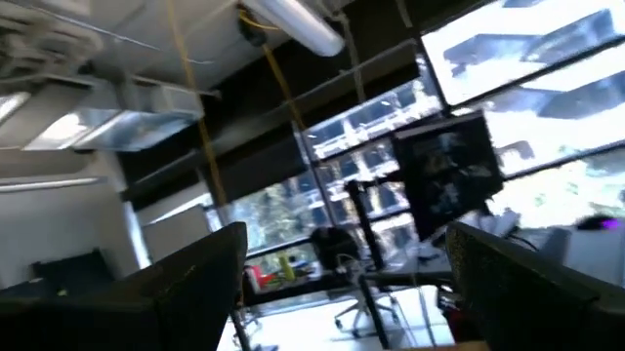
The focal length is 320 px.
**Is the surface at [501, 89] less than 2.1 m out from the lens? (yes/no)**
No

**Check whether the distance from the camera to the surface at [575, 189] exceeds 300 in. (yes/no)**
No

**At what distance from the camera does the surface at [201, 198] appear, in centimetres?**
About 438.7 cm from the camera.

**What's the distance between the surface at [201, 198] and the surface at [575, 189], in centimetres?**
Looks like 427.5 cm.

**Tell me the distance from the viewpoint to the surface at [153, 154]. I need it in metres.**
The surface at [153, 154] sits about 4.579 m away.

